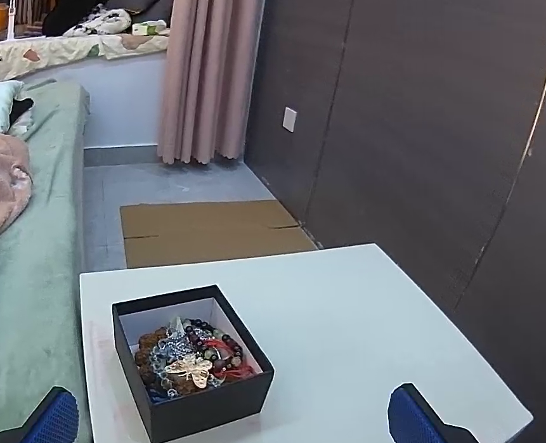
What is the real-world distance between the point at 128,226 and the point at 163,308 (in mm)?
1108

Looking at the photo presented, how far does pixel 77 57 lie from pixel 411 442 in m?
1.88

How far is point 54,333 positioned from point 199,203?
1284 millimetres

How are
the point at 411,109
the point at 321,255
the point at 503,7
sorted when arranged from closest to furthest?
the point at 321,255, the point at 503,7, the point at 411,109

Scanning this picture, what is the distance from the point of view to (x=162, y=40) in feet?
5.36

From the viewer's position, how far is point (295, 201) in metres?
1.61

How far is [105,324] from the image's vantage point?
370 mm

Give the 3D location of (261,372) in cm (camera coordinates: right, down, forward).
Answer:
(-0.8, 11.7, 28.8)

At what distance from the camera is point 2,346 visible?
1.016 ft

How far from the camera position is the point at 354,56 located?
3.920 feet

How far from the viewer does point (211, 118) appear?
5.856ft

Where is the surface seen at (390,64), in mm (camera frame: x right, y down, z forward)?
(349, -469, 1050)

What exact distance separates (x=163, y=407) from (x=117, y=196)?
4.805 feet

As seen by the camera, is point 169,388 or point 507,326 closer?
point 169,388

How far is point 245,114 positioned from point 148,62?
1.780 ft

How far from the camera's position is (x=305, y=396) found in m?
0.34

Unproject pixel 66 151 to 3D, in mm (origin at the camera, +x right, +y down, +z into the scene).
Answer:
(-468, -178, 806)

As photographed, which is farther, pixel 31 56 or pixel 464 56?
pixel 31 56

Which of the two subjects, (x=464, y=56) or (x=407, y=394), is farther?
(x=464, y=56)

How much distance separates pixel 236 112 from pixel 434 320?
5.194ft

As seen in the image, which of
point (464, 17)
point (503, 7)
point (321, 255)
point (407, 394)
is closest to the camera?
point (407, 394)

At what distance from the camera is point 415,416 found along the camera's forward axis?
0.290 feet

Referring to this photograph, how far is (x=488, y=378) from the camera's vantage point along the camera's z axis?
0.39 metres
